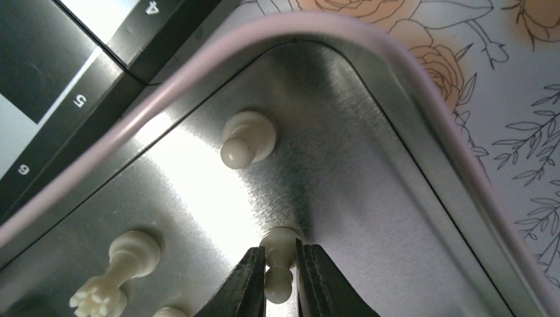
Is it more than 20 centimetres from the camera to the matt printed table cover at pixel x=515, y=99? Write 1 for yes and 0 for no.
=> 0
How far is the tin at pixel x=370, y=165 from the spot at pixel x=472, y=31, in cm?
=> It comes to 4.9 centimetres.
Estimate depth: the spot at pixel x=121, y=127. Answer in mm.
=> The camera is 91 millimetres from the spot at pixel x=121, y=127.
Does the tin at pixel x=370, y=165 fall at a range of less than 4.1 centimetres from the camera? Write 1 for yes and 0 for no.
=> 0
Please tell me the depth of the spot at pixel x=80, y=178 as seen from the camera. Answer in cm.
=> Around 9.9 centimetres.
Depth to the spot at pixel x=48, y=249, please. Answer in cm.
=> 11.1 centimetres, roughly.
